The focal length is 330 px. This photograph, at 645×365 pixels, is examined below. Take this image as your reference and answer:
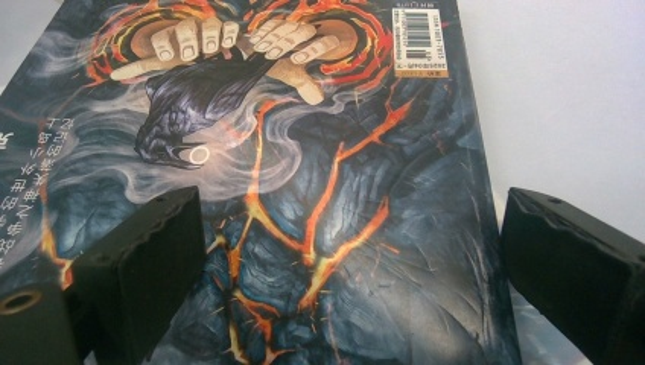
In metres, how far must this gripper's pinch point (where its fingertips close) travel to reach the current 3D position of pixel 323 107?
0.035

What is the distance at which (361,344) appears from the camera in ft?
0.277

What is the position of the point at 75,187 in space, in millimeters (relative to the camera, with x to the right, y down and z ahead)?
(-83, 2, 110)

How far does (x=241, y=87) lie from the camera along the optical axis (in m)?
0.125

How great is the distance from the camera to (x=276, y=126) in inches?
4.58

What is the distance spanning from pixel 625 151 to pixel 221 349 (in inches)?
6.55

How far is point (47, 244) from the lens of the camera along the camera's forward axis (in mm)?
101

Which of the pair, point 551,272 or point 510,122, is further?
point 510,122

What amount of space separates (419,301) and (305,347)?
0.032 metres

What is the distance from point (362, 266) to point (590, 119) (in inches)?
4.93

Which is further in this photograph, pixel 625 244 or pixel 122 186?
pixel 122 186

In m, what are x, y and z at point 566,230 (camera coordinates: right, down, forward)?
(0.049, 0.010, 0.065)

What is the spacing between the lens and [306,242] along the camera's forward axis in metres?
0.097

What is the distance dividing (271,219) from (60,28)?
13.8cm

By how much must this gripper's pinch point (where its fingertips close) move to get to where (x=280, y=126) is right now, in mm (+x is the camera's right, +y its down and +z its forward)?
(-23, -26, 4)

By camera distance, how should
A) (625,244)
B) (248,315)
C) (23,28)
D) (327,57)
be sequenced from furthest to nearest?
1. (23,28)
2. (327,57)
3. (248,315)
4. (625,244)

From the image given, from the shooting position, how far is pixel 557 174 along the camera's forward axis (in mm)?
130

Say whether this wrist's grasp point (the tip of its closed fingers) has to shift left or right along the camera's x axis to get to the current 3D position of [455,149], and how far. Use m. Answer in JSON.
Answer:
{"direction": "right", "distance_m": 0.035}

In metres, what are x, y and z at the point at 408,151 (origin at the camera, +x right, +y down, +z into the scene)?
(0.028, -0.010, 0.109)

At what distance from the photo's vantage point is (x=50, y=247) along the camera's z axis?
10.1cm

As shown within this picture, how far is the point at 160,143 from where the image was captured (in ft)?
0.381

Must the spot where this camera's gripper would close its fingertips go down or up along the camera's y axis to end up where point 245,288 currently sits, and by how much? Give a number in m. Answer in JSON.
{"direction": "down", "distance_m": 0.023}

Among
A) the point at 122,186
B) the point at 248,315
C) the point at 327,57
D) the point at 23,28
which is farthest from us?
the point at 23,28

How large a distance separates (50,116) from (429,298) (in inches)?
5.82

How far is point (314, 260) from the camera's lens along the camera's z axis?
9.5 centimetres

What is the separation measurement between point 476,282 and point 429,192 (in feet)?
0.093

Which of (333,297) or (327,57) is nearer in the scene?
(333,297)
